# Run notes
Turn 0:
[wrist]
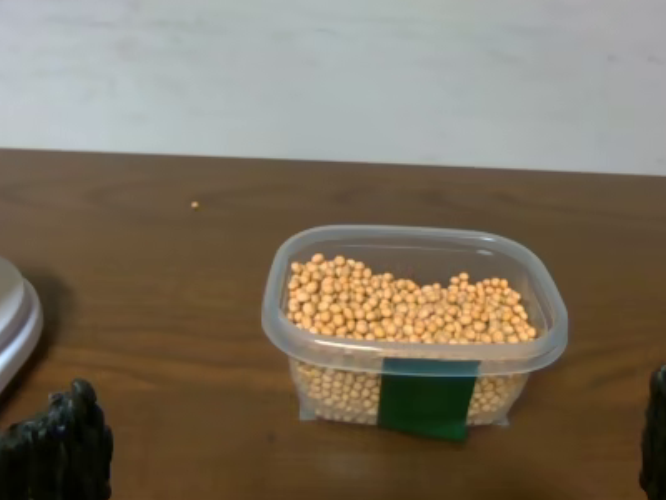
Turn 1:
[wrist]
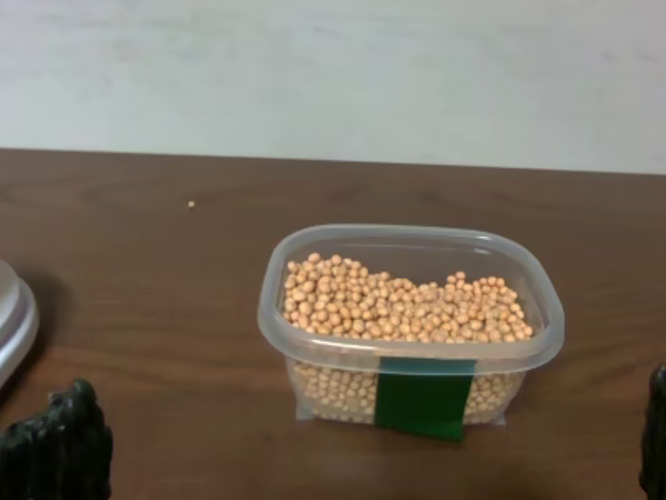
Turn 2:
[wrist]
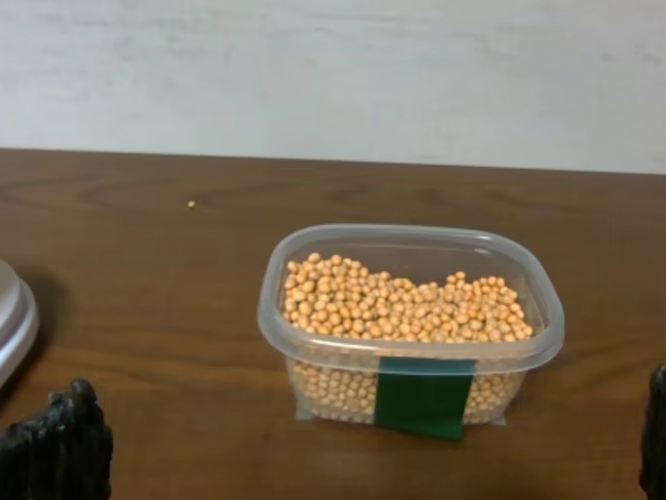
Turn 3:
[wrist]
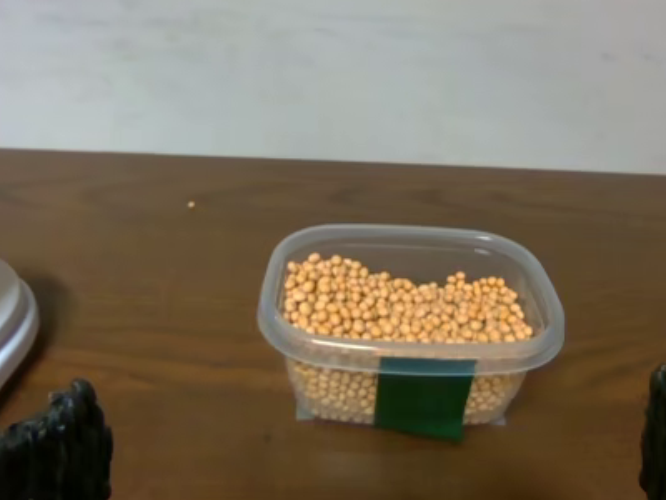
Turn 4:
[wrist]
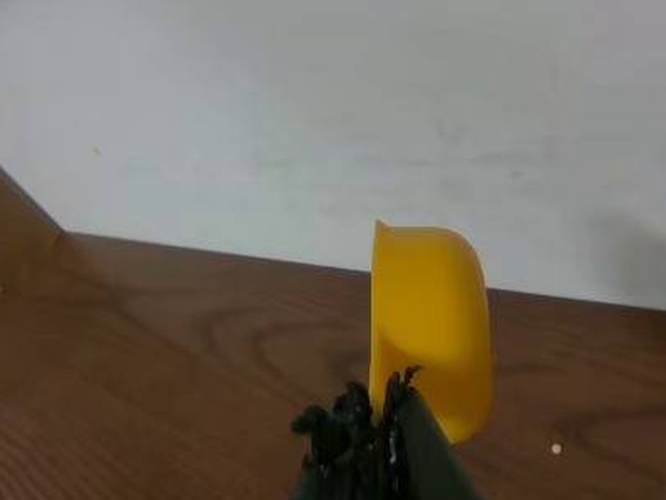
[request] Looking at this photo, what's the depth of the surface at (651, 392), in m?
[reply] 0.346 m
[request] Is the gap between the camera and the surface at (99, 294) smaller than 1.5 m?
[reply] yes
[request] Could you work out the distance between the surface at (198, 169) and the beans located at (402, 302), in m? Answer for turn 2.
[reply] 0.349 m
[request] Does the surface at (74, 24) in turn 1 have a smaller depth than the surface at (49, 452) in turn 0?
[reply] no
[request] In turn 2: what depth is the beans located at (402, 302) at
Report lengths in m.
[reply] 0.311 m
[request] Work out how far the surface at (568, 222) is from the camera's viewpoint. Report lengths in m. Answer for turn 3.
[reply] 0.506 m
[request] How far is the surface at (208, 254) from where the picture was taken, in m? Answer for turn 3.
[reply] 0.445 m
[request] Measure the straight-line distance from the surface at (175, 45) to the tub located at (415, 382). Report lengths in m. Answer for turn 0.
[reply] 0.452 m
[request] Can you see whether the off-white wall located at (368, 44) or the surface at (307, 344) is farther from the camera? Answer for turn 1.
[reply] the off-white wall located at (368, 44)
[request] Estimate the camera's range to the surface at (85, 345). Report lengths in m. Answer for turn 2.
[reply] 0.354 m
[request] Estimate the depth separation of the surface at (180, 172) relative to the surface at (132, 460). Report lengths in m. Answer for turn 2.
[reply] 0.298 m
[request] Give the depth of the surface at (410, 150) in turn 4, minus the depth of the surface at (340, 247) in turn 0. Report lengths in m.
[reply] 0.059 m
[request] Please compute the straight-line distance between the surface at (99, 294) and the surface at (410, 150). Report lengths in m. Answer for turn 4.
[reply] 0.552 m
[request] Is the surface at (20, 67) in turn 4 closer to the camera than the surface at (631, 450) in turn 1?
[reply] no
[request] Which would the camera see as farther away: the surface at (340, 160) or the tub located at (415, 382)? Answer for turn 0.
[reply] the surface at (340, 160)
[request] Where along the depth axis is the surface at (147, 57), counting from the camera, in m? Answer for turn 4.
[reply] 0.475 m
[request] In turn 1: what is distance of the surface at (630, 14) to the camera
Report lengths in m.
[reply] 0.536 m
